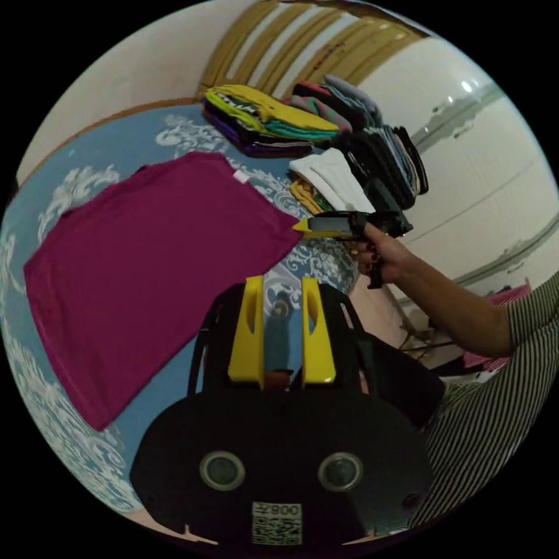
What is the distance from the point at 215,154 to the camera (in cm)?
47.2
